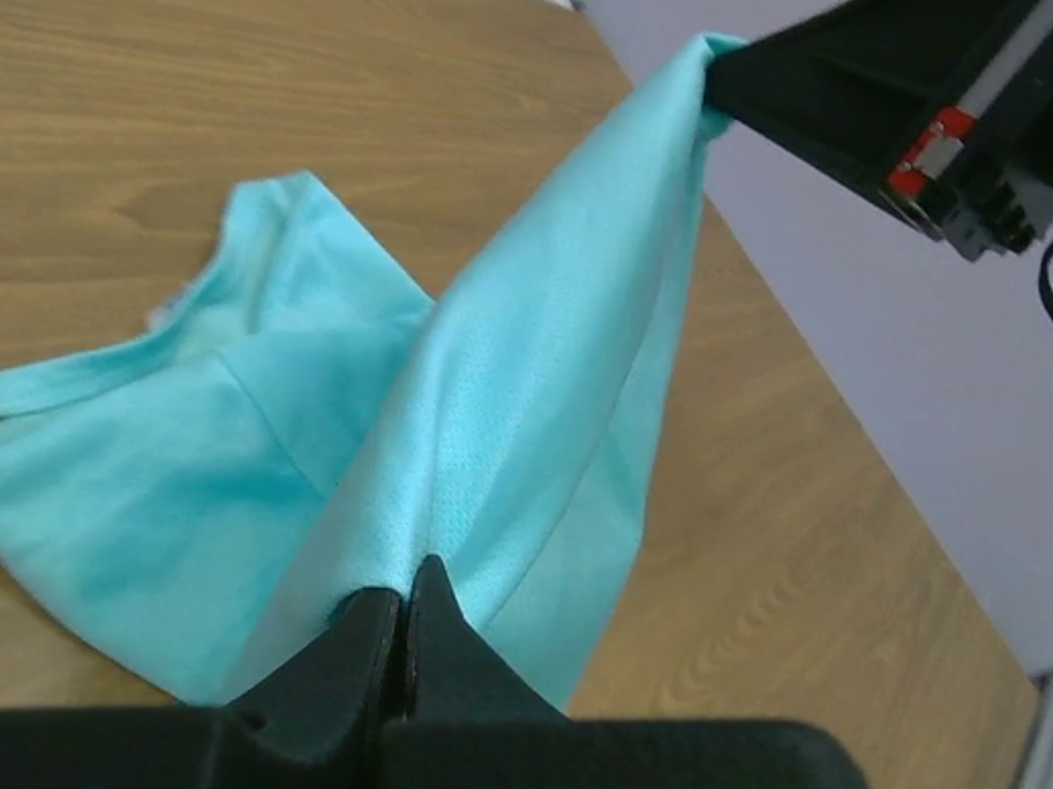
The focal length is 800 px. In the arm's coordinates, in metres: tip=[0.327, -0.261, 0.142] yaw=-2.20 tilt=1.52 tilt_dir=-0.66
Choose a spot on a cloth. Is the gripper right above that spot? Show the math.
Cloth: at (480, 444)
Where the gripper would land: (410, 573)
Error right in the picture ~ 0.009 m
Error up in the picture ~ 0.028 m
Picture right, in the arm's axes = (cos(yaw), sin(yaw)) = (cos(-2.20), sin(-2.20)) = (-0.589, -0.808)
Picture up, in the arm's axes = (-sin(yaw), cos(yaw)) = (0.808, -0.589)
Move = error right * picture right + error up * picture up = 0.009 * (-0.589, -0.808) + 0.028 * (0.808, -0.589) = (0.017, -0.024) m
New position = tip + move = (0.327, -0.261) + (0.017, -0.024) = (0.344, -0.285) m
Distance to move = sqrt(0.017**2 + (-0.024)**2) = 0.029 m
Lined up (within 0.02 m)? 0.029 >= 0.02, so no
